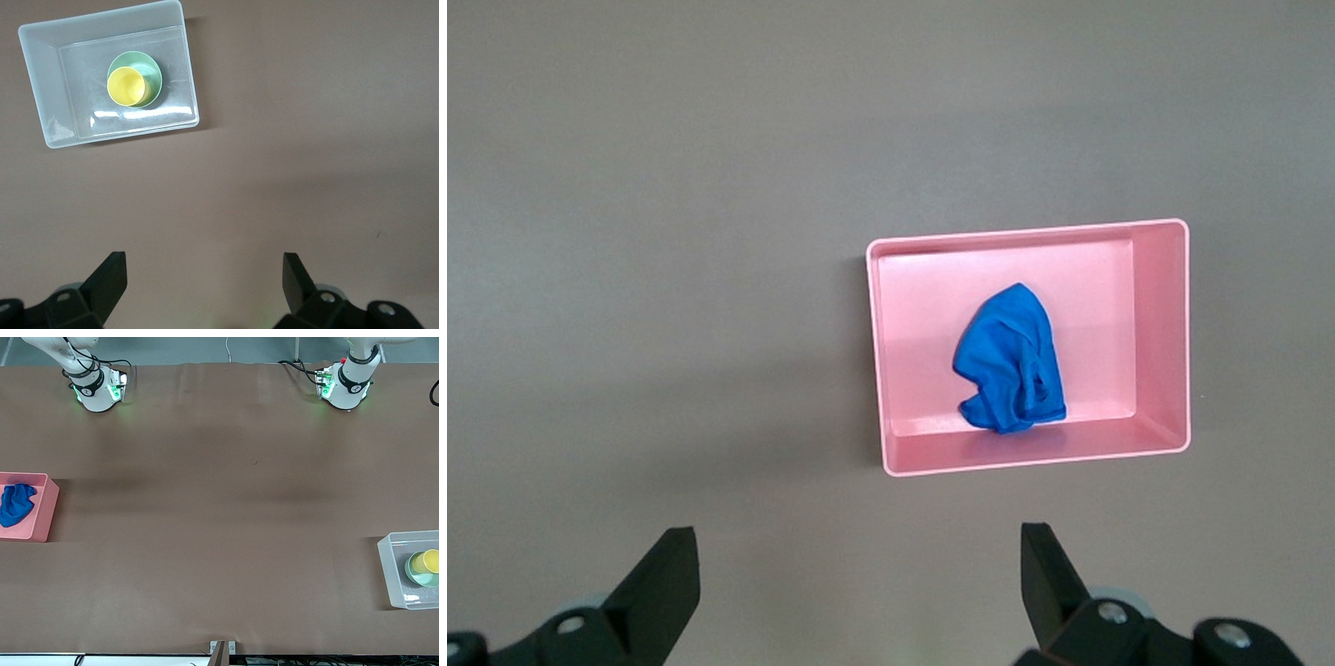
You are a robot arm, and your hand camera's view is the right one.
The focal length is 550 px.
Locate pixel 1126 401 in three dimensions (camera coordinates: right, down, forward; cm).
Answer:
(28.6, 8.3, 66.0)

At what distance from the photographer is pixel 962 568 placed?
68.2 centimetres

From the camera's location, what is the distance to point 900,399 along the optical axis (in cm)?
65.5

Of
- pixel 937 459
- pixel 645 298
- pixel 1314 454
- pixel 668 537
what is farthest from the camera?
pixel 1314 454

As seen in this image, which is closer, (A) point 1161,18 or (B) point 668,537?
(B) point 668,537

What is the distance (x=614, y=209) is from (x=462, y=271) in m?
0.191

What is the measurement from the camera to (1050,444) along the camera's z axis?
60.3cm

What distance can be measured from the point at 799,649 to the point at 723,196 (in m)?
0.569

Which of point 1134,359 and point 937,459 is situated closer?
point 937,459

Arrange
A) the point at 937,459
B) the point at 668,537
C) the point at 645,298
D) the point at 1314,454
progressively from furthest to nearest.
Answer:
the point at 1314,454 → the point at 645,298 → the point at 937,459 → the point at 668,537

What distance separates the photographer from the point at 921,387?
653 mm

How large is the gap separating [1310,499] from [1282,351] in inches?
7.80

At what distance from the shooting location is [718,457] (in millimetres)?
658

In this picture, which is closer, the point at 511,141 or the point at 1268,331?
the point at 511,141

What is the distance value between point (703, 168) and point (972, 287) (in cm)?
33.3

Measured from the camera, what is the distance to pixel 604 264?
0.626 metres

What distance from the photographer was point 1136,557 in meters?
0.686

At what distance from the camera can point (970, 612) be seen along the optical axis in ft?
2.264

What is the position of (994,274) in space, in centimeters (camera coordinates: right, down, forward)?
(12.1, -6.9, 63.7)

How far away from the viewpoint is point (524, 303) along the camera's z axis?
0.630m

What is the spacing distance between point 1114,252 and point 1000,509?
34.0cm

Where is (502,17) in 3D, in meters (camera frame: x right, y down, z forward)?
(-0.418, -0.340, 0.591)

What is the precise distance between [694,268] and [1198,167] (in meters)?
0.592
